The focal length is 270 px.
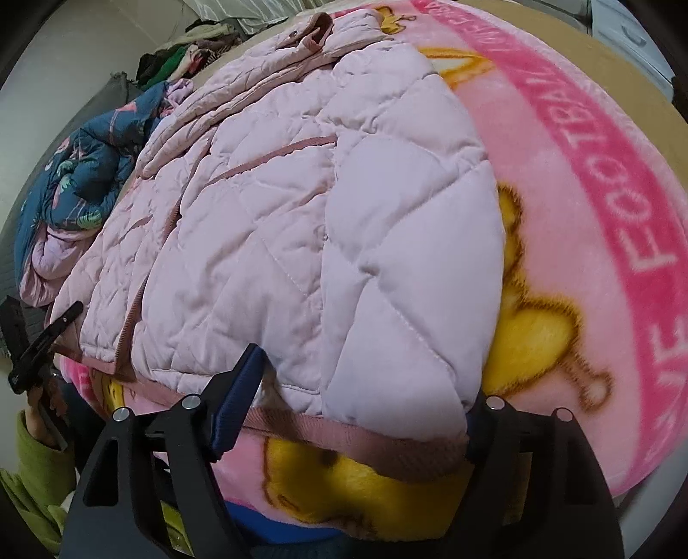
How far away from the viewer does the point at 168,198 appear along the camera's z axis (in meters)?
0.248

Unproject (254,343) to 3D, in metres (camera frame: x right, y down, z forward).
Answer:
(-0.039, 0.027, 0.110)

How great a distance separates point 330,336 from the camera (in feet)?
0.326

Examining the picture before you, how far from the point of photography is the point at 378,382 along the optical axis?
0.079 m

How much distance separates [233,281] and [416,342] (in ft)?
0.311

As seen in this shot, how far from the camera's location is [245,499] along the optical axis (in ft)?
0.395

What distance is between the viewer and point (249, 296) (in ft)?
0.393

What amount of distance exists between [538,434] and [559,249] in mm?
92

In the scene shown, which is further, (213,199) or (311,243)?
(213,199)

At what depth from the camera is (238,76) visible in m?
0.256

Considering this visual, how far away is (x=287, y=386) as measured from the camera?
106 mm

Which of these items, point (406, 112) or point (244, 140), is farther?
point (244, 140)

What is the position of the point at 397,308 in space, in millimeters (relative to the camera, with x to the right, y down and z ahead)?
(18, 8, 87)

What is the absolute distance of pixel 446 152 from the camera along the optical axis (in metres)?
0.109

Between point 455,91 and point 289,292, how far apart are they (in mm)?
212

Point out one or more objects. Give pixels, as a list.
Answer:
- green sleeve [39, 473]

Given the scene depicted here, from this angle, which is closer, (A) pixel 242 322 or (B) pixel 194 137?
(A) pixel 242 322

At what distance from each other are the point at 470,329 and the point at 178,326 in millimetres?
147
